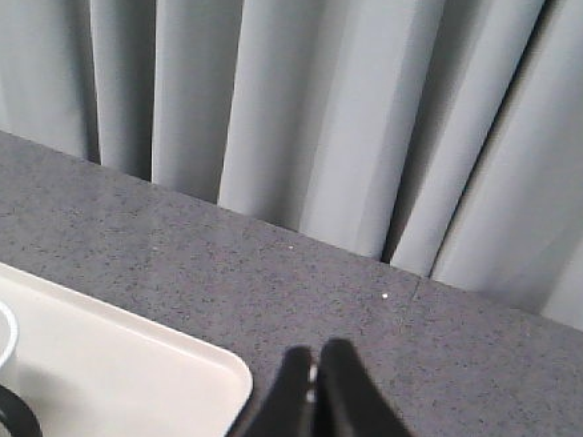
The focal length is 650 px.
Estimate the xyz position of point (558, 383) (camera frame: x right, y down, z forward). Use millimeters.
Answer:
(227, 140, 556)

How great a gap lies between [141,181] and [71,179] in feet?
0.23

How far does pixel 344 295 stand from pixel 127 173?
304 mm

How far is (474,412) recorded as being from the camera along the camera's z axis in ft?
1.69

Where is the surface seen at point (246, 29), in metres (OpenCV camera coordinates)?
(-0.040, -0.170, 0.594)

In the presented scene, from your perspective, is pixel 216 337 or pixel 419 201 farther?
pixel 419 201

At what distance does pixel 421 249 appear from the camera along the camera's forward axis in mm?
644

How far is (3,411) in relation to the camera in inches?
14.26

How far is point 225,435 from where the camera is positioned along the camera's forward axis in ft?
1.49

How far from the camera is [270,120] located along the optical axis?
2.135 ft

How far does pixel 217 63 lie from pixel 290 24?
0.11 metres

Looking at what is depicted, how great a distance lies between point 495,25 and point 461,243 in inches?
8.10

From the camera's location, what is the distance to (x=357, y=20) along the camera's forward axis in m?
0.57

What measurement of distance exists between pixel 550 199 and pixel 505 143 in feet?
0.26

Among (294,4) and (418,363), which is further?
(294,4)

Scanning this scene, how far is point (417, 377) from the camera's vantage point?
1.760 feet

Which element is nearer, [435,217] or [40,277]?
[40,277]

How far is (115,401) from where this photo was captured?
46.9cm

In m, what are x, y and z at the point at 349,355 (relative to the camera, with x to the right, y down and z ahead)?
(0.010, 0.022, 0.108)

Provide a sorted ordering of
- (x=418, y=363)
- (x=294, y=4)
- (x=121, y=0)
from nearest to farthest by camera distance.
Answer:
(x=418, y=363)
(x=294, y=4)
(x=121, y=0)

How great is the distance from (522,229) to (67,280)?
16.28 inches

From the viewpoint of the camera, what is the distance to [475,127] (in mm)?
563

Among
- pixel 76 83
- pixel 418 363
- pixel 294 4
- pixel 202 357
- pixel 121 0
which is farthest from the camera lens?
pixel 76 83
